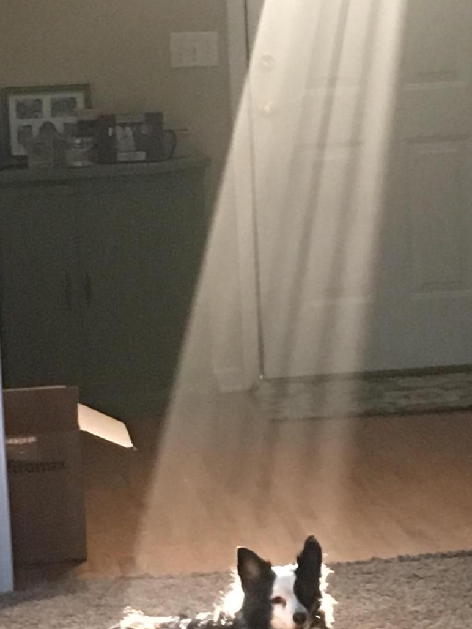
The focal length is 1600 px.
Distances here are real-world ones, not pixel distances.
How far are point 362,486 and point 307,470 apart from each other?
24 cm

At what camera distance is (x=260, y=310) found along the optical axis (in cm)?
569

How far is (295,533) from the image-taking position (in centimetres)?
416

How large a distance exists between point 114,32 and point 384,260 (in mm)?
1240

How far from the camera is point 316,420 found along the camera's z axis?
526 cm

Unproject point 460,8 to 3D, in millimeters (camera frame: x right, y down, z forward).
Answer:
(789, -1076, 5574)

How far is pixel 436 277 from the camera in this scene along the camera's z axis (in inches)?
226

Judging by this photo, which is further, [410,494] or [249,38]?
[249,38]

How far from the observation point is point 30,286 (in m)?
5.28

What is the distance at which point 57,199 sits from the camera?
526 cm

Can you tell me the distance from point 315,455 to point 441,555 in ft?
3.44

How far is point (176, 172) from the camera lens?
5.33 metres

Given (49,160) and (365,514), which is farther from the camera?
(49,160)

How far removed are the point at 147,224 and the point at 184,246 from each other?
15 cm

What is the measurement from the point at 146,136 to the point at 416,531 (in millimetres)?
1846

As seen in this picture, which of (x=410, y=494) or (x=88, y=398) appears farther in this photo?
(x=88, y=398)

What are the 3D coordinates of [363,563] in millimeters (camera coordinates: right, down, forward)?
(306, 599, 3844)

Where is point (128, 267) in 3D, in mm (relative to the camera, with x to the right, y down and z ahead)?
(-359, -157, 5339)

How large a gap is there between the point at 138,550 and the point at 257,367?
1711 mm

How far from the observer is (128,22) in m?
5.50

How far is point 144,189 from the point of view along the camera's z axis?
17.4ft
